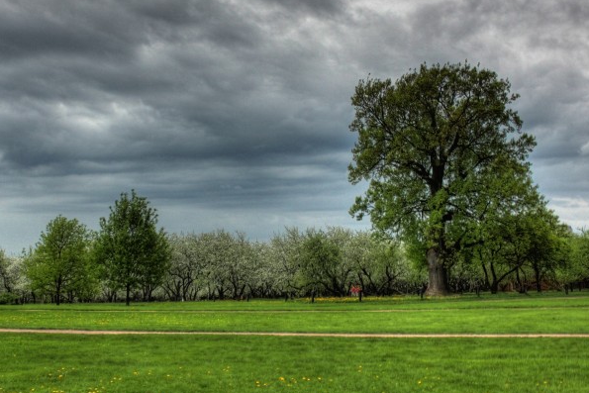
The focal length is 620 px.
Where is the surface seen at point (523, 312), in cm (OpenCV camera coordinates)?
(1086, 554, 3034)

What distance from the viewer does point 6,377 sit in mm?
14403

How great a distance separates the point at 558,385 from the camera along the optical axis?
44.8 ft

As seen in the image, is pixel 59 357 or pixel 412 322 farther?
pixel 412 322

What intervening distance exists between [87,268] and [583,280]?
2052 inches

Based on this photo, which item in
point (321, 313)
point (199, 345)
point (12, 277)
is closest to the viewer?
point (199, 345)

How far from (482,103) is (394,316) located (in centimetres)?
2271

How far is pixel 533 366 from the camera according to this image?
15.7 meters

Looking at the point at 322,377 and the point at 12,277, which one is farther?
the point at 12,277

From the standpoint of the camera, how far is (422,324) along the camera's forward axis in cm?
2545

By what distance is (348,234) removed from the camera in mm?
76521

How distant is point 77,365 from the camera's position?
1609 cm

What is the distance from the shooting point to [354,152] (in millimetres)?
50335

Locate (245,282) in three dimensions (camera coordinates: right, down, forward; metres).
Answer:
(-6.11, 10.59, 75.72)

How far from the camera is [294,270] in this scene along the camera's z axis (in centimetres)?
7104

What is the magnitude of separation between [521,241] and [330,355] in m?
32.2

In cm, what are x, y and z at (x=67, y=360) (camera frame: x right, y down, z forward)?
(-631, 458, 1682)

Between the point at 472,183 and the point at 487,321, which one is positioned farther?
the point at 472,183

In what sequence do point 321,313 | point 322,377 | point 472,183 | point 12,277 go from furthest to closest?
point 12,277 → point 472,183 → point 321,313 → point 322,377

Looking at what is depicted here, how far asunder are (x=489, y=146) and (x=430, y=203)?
649cm

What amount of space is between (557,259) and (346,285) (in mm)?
26483

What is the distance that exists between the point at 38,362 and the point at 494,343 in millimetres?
13586

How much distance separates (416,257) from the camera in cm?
5108
